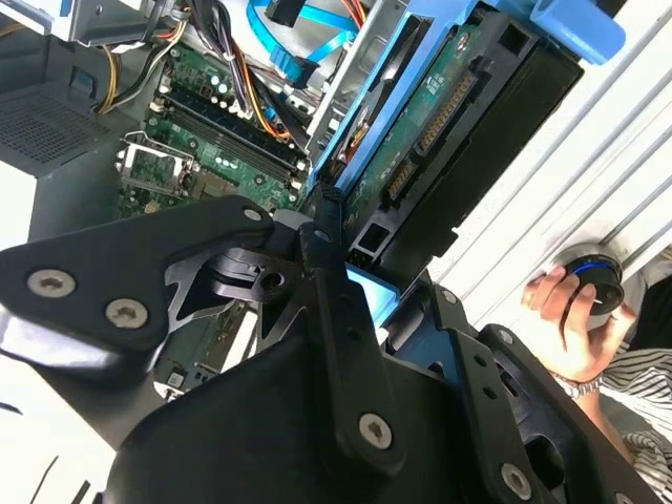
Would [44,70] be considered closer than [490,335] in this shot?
No

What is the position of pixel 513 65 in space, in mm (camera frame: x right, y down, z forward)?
(40, -41, 91)

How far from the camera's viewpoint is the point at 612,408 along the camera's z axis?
825 millimetres

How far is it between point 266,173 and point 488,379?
36.4 centimetres

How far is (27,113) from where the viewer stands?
0.344m

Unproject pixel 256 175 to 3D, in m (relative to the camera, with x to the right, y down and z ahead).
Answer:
(-0.080, -0.076, 0.429)

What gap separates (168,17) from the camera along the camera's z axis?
0.336 meters

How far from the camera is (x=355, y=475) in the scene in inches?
2.34

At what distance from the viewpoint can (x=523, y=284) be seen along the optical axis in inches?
19.21

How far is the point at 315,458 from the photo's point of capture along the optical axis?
0.062 m

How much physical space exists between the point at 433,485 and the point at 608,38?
0.092 meters

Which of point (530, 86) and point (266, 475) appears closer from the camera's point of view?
point (266, 475)

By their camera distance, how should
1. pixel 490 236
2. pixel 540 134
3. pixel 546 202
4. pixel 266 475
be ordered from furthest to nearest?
pixel 490 236 → pixel 546 202 → pixel 540 134 → pixel 266 475

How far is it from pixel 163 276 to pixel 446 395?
0.203 ft

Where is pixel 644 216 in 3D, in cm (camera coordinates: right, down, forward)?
(32.4, -3.5, 43.1)

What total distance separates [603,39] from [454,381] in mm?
77

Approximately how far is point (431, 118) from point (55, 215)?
1.174ft

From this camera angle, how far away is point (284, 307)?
11.1 cm

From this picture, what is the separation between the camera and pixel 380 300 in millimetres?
128

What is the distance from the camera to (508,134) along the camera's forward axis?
0.325 feet

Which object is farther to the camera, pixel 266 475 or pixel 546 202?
pixel 546 202

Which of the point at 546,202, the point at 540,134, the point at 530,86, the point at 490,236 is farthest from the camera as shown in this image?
the point at 490,236

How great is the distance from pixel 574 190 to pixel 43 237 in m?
0.501
